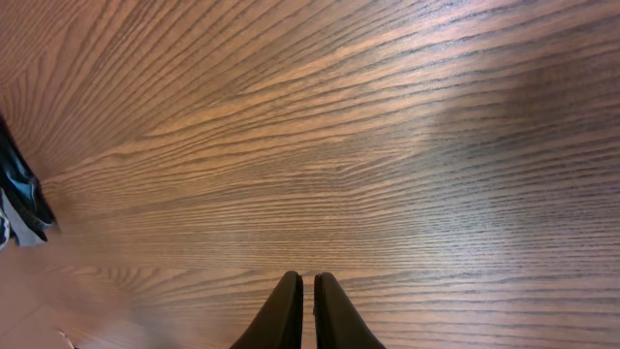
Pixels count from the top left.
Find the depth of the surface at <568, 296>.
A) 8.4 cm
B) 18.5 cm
B
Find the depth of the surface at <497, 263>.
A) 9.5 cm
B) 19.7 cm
B
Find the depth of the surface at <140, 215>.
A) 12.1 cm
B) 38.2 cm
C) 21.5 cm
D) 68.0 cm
B
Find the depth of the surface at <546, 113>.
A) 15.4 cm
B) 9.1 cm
A
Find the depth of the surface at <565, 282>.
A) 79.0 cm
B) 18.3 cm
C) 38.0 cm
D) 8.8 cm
B
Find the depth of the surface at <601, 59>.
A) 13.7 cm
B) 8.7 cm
A
